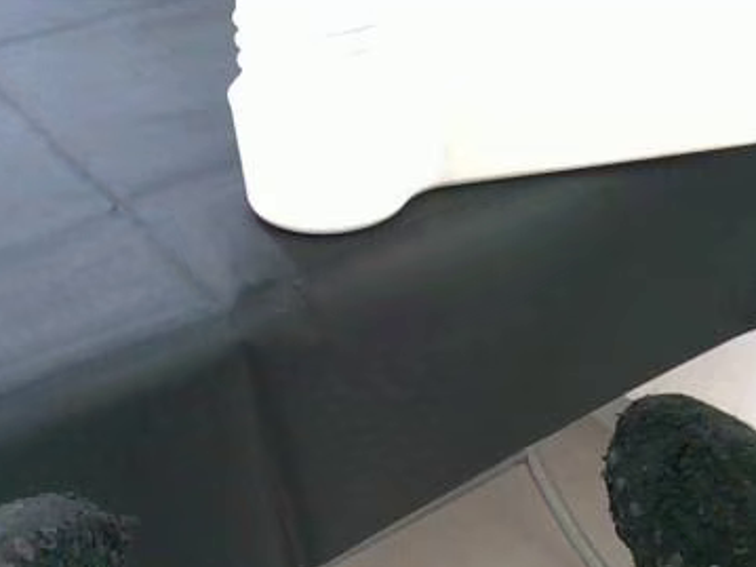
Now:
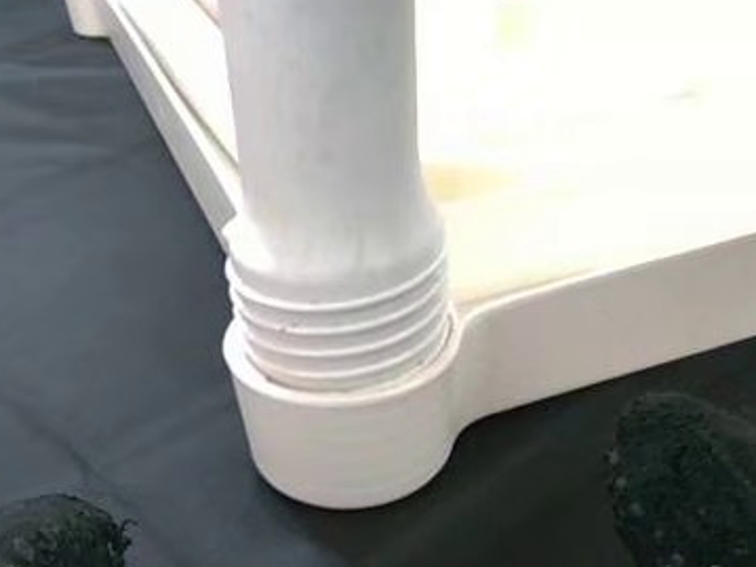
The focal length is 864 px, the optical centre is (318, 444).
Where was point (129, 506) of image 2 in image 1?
[143, 225]
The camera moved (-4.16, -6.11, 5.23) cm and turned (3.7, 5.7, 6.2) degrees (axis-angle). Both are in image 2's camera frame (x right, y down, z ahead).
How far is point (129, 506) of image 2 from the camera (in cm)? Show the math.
Same point in image 1: (143, 225)
Lens distortion: small
With the camera's turn undone = (143, 225) rotated by (-3.7, -5.7, -6.2) degrees = (34, 303)
Disparity in y = 303 - 506 = -203 px
Pixels from centre = 303 - 444 = -141 px
Depth = (focal length · move down - pixels from centre · move ahead) / disparity = (864 · (-6.11) - (-141) · 5.23) / (-203) = (-5279.04 - (-737.43)) / (-203) = -4541.61 / (-203) = 22.4 cm
